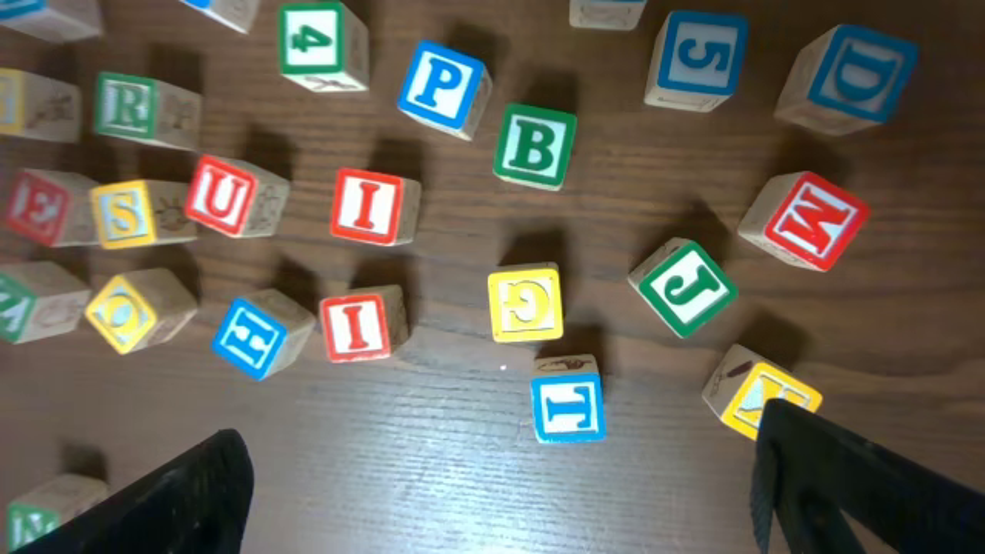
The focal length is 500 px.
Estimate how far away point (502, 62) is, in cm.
23.3
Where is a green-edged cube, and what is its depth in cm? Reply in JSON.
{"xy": [539, 130], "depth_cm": 20.5}
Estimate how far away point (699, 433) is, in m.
0.239
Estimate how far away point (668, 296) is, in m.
0.205
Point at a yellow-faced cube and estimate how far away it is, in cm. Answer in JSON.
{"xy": [525, 285], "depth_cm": 21.3}
